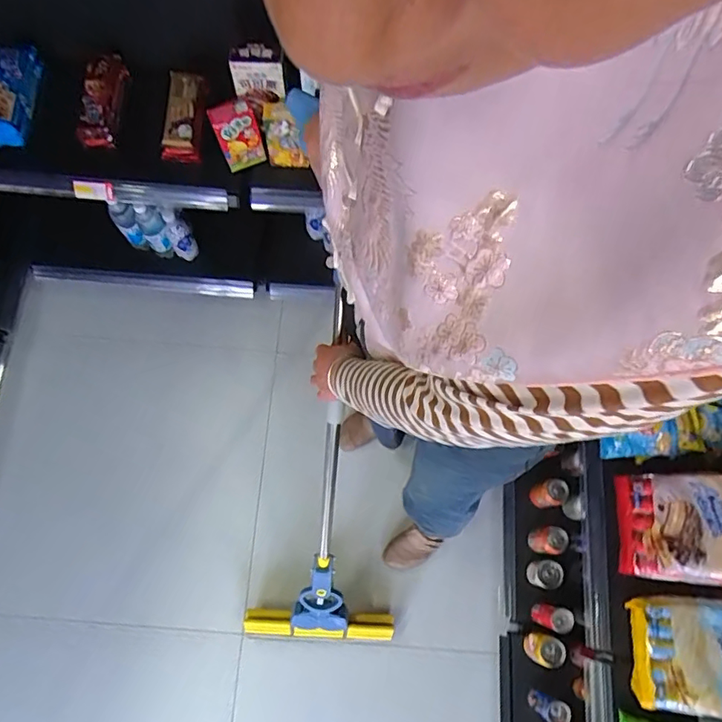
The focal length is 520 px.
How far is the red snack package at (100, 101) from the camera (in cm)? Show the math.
Edges: (111, 54), (93, 148)
Real size ≈ 22.3 cm
Size in pixels = √((111 − 93)² + (148 − 54)²) = 96 px
Distance from the camera = focal length × real size / size in pixels = 520 × 22.3 / 96 = 120.8 cm
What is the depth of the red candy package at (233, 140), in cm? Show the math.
Edges: (226, 101), (251, 167)
Real size ≈ 15.9 cm
Size in pixels = √((251 − 226)² + (167 − 101)²) = 71 px
Distance from the camera = focal length × real size / size in pixels = 520 × 15.9 / 71 = 116.5 cm
